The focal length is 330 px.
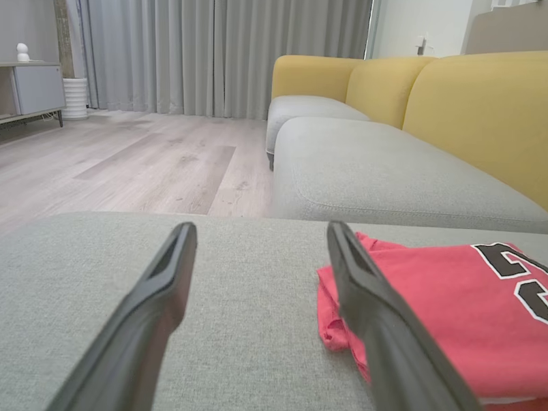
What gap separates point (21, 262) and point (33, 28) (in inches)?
127.42

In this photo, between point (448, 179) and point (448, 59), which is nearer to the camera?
point (448, 179)

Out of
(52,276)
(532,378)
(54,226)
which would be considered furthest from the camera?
(54,226)

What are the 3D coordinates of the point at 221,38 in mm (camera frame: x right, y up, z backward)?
(-548, 1730, -3393)

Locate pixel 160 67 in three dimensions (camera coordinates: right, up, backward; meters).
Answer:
(-1.214, 1.482, -3.479)

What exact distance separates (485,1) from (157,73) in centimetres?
299.0

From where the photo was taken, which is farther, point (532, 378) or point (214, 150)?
point (214, 150)

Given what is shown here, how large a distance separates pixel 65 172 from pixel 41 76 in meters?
1.178

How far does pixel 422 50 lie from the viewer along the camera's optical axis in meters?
2.146

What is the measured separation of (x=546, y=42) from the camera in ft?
3.915

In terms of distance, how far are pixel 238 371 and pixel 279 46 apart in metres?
3.667

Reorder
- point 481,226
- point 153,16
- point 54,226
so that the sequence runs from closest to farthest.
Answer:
point 54,226
point 481,226
point 153,16

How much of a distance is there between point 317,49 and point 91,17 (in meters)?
2.350

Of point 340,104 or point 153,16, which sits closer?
point 340,104

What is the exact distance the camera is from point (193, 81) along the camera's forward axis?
354.1 centimetres

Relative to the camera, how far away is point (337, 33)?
3.399 m

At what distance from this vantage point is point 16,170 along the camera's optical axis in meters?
1.621

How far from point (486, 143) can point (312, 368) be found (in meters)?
1.009

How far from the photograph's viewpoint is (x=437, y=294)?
26.0cm

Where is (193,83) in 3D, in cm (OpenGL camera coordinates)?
(-87.5, 132.2, -354.6)

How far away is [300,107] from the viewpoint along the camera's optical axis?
6.466 ft

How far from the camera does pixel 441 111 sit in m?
1.282

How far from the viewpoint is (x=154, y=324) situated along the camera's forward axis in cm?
7.0
